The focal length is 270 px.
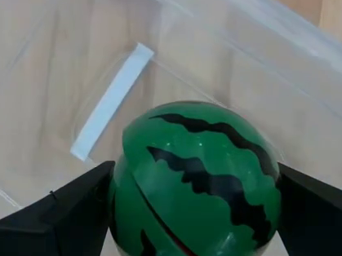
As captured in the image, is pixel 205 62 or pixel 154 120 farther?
pixel 205 62

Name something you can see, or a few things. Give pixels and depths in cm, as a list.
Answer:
- green striped ball [194, 183]: 7.0 cm

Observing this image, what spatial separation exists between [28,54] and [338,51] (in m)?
0.190

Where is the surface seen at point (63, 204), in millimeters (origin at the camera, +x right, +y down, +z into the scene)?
(-28, 20, 67)

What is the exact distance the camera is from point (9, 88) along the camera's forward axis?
0.170m

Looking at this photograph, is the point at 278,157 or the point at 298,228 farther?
the point at 278,157

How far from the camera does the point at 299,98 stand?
0.510 ft

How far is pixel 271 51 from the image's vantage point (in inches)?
6.15

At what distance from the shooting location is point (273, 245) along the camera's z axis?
15.8 cm

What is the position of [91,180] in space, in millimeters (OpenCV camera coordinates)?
(-25, 17, 83)

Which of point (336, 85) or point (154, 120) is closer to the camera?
point (154, 120)

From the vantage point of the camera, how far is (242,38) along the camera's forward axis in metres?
0.157

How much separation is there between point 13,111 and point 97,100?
2.28 inches

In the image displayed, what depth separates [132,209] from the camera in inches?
2.92

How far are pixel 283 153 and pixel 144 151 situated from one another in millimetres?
109

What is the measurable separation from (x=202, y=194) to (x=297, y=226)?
36mm

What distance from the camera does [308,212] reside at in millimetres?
77

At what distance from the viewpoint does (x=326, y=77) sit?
0.506ft
